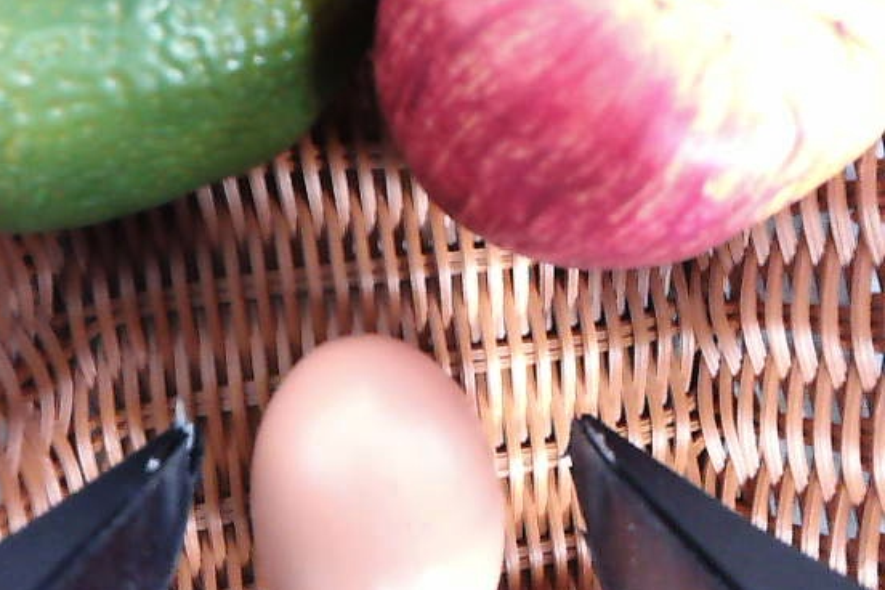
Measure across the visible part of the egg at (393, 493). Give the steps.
True size: about 4.2 cm
Edge pixels: (250, 493), (502, 493)
Apparent size = 502 - 250 = 252 px
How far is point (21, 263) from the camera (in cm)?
13.8
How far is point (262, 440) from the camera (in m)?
0.120
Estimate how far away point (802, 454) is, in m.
0.136
